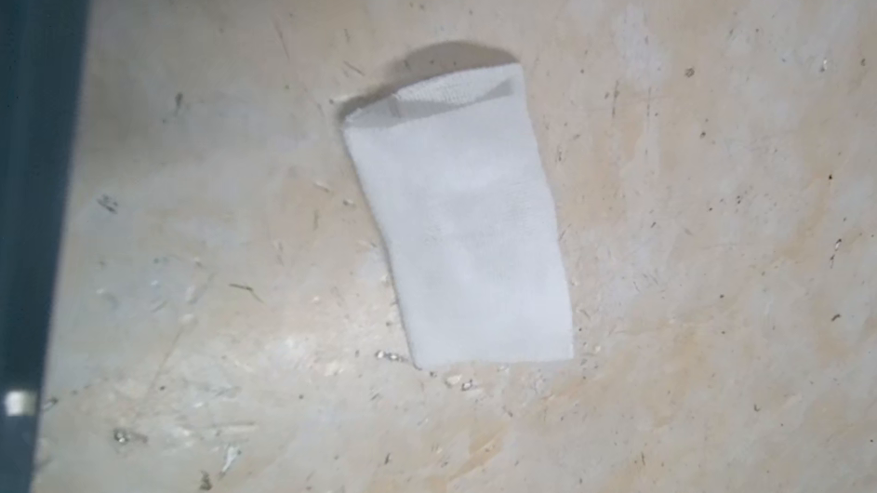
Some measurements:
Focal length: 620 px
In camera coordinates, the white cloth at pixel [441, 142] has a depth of 15 cm.
